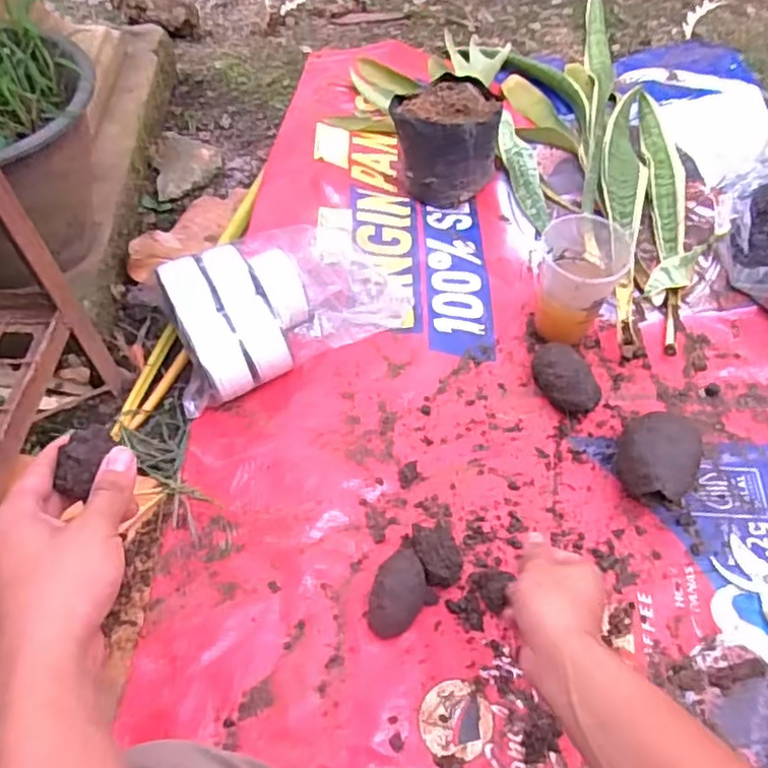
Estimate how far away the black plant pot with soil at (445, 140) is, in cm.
88.1
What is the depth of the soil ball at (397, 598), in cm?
56.3
